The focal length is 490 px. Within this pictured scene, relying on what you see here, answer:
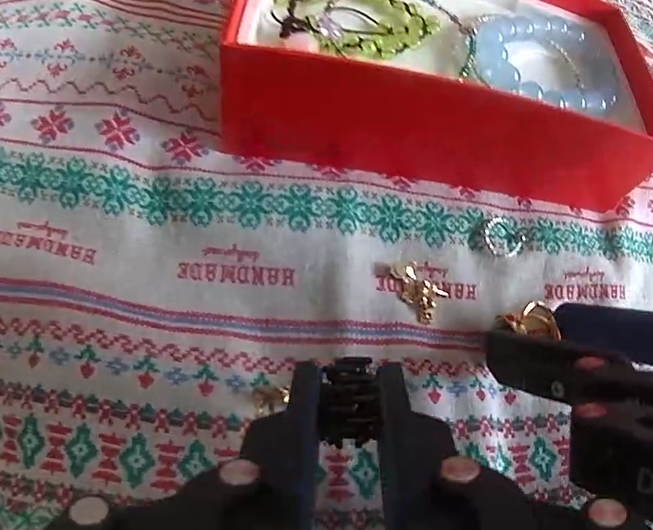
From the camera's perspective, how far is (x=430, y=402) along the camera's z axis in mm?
154

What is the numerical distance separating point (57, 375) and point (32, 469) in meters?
0.031

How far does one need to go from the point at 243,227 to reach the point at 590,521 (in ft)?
0.454

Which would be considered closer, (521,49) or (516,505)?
(516,505)

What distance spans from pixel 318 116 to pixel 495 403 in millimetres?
118

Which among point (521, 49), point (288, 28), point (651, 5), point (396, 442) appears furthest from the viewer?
point (651, 5)

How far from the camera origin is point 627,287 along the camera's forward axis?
0.604 ft

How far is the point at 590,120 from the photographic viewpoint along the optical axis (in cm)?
14.7

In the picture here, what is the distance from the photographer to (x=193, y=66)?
185 mm

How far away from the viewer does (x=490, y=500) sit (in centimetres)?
6.8

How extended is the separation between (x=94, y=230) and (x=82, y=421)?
6.5 cm

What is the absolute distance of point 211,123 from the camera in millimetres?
184

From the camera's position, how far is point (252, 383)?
0.150 m

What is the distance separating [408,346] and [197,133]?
0.369ft

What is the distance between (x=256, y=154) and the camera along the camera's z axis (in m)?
0.181

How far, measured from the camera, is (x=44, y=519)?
111 mm

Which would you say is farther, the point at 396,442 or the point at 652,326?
the point at 652,326

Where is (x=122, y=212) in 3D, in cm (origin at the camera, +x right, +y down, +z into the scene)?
(-7.2, -1.8, 16.1)

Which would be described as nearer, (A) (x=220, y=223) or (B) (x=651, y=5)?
(A) (x=220, y=223)

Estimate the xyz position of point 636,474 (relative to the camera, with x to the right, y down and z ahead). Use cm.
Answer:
(5.7, 4.0, 7.1)

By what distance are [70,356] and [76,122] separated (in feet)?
0.290

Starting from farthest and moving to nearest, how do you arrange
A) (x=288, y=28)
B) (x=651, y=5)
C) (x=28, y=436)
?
1. (x=651, y=5)
2. (x=288, y=28)
3. (x=28, y=436)

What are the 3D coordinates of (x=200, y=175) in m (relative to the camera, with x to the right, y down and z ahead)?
(-0.046, -0.032, 0.172)
